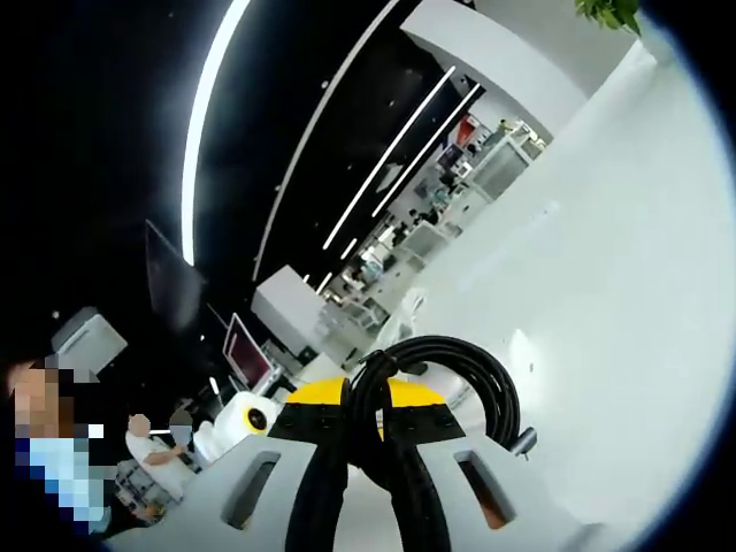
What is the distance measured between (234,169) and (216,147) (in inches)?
16.86

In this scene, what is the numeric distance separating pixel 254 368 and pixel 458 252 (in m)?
0.915

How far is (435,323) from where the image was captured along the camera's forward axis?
546 millimetres

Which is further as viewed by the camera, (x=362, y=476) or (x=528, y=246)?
(x=528, y=246)

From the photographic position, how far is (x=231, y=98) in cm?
161.6

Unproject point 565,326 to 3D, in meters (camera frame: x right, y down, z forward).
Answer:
(0.221, 0.057, 0.200)

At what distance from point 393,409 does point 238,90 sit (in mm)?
2680

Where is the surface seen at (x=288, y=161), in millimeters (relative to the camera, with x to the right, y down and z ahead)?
(-1058, -1518, 2911)

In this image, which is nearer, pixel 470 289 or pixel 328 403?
pixel 328 403

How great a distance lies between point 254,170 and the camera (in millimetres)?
2633

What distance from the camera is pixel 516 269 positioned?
390 millimetres

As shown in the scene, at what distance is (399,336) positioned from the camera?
2.097 feet

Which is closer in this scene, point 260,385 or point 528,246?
point 528,246

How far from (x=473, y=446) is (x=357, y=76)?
11.669ft

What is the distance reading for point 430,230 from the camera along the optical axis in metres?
2.415

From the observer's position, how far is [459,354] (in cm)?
12.2

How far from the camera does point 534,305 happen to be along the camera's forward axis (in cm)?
28.2

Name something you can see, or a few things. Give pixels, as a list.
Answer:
- cable (444,380)
